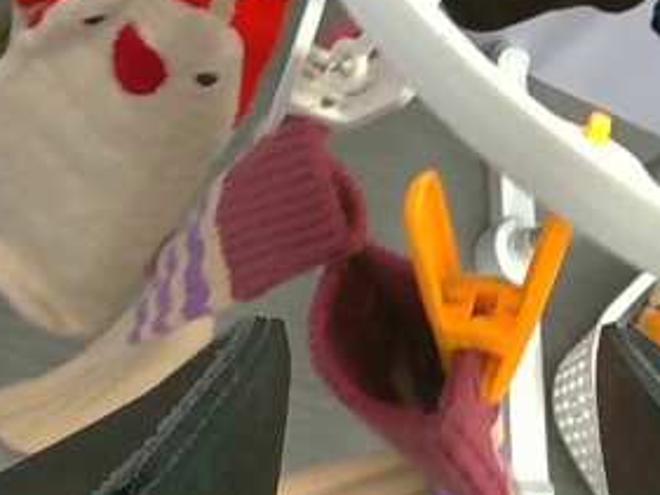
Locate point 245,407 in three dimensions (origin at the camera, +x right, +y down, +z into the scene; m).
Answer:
(-0.010, 0.020, 0.120)

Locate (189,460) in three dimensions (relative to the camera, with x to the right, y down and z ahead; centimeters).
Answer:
(-1.4, 2.1, 9.6)

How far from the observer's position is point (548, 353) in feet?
2.237

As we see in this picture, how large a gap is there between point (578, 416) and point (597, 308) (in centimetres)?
10.4

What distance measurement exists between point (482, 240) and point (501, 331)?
1.624 ft

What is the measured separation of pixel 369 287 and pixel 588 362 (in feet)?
1.475

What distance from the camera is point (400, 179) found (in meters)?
0.684

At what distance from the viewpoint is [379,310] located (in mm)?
229

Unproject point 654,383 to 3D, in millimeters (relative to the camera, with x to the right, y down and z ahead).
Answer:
(39, 17, 108)

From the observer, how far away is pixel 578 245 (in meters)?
0.732

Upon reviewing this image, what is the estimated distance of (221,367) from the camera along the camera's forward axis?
4.83 inches

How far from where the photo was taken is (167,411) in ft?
0.347

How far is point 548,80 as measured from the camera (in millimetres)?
781

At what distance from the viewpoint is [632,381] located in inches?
4.57

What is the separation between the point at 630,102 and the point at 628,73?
42 mm

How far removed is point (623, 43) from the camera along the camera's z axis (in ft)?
2.361
